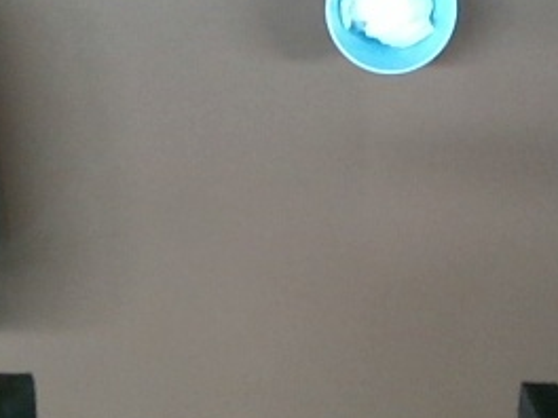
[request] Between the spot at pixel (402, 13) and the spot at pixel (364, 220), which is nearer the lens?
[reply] the spot at pixel (402, 13)
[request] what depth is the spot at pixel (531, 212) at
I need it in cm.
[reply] 59 cm
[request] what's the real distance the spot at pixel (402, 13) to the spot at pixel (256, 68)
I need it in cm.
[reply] 11 cm
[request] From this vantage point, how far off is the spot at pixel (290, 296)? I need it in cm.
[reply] 64 cm
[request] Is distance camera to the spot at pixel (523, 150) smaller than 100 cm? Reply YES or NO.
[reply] YES
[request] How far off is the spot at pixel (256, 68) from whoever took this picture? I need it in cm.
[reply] 58 cm
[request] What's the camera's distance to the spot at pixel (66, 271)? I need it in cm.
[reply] 64 cm
